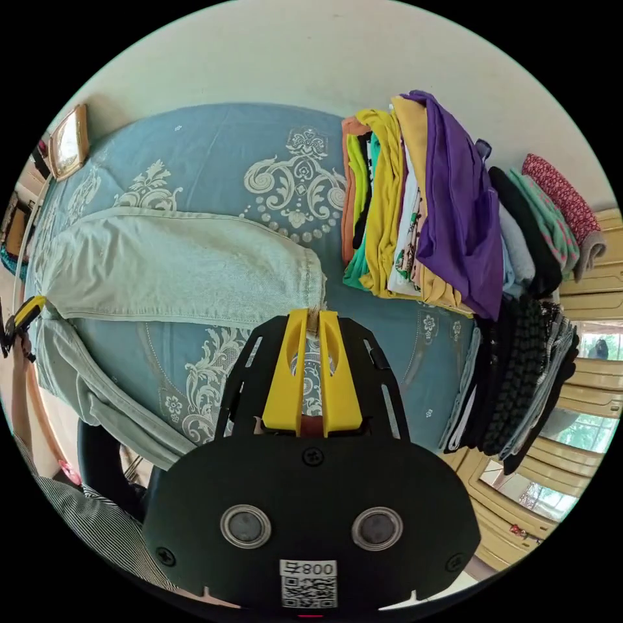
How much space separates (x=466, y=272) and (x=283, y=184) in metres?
0.328

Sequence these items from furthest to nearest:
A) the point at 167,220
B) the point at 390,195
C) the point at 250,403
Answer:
the point at 167,220 > the point at 390,195 > the point at 250,403

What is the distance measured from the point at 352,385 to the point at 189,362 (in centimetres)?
29.7

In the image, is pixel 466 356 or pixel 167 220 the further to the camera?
pixel 466 356

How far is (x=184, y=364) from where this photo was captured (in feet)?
0.843

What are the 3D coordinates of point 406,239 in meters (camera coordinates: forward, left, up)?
(0.168, -0.099, 0.082)

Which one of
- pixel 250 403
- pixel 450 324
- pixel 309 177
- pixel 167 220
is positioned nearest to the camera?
pixel 250 403

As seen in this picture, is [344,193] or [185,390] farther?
[344,193]

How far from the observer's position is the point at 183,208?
25.0cm

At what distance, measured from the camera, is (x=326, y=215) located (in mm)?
302

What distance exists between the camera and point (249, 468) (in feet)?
0.131

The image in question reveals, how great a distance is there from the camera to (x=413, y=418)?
13.44 inches

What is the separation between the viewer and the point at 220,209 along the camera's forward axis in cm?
26.5

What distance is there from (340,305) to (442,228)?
0.205 metres

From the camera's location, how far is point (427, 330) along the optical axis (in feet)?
1.134

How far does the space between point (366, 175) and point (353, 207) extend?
0.063 m

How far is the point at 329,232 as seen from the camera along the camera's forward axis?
0.996 feet

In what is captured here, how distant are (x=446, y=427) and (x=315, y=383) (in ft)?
1.367

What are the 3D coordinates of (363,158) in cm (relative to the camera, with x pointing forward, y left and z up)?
(24.4, -8.9, 28.3)

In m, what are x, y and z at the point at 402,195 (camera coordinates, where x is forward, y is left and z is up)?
(0.173, -0.107, 0.146)

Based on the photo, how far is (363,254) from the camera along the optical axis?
0.221 m

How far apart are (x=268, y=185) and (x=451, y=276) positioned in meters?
0.330

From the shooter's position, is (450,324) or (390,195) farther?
(450,324)
